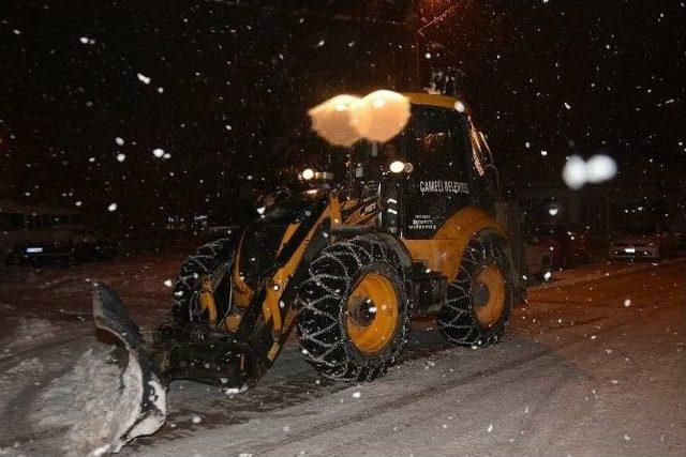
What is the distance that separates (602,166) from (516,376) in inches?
1428

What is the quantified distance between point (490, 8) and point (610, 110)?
1632 cm

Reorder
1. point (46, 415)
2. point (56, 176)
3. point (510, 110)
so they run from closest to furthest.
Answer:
point (46, 415), point (510, 110), point (56, 176)

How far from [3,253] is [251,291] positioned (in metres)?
23.7

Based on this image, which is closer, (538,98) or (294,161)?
(294,161)

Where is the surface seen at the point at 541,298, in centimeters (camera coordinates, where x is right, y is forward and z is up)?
(390, 1316, -137)

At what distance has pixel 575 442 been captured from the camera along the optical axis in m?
4.84

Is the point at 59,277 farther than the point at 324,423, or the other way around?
the point at 59,277

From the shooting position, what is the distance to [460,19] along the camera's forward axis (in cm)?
1855

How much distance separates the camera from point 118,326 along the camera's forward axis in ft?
16.4

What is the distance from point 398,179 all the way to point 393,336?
5.65 ft

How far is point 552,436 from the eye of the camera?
196 inches

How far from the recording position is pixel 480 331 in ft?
26.2

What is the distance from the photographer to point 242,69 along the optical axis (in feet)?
71.1

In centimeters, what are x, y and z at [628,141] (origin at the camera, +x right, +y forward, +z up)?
(1565, 3678, 476)

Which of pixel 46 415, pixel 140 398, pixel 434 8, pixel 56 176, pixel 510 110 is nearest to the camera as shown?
pixel 140 398

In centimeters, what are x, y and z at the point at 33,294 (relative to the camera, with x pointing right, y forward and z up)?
(-714, 1550, -153)

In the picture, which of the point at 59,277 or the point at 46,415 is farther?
the point at 59,277

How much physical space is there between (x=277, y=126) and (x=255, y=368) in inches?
638

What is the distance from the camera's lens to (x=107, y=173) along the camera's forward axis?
33.6 metres

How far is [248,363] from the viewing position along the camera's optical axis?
217 inches

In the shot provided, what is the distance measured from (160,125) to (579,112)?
1872cm

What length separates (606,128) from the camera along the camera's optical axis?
115 feet
